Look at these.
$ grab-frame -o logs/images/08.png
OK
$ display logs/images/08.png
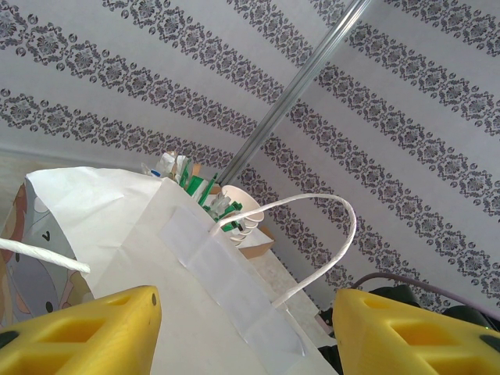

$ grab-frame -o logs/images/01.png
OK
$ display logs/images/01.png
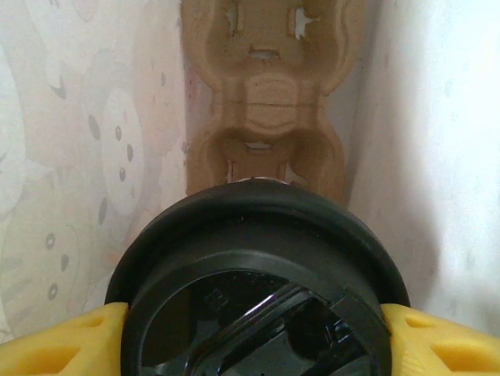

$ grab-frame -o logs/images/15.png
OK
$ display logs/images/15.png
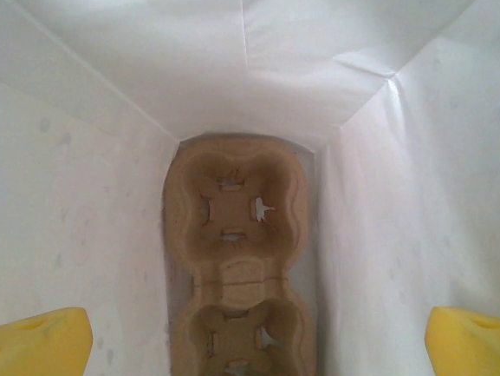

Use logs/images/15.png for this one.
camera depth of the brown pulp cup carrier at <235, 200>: 27.9 cm
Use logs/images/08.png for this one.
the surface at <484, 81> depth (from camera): 68.9 cm
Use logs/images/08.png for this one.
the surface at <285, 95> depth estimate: 96.0 cm
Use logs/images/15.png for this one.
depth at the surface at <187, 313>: 23.8 cm
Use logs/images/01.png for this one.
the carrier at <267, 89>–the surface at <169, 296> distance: 16.6 cm
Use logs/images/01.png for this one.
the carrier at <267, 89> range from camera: 21.7 cm
